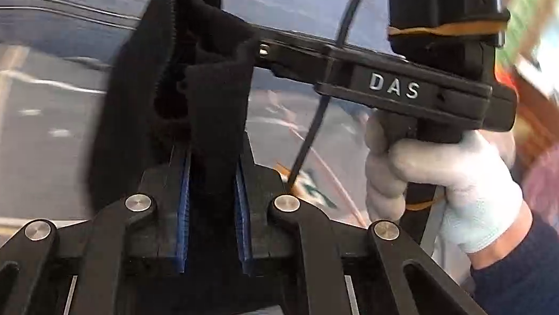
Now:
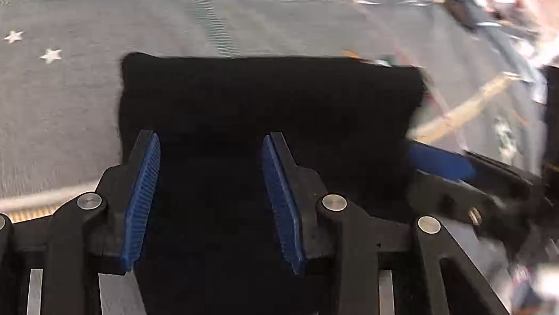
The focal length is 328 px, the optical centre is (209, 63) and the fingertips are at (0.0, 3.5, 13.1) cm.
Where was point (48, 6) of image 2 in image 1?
[56, 95]
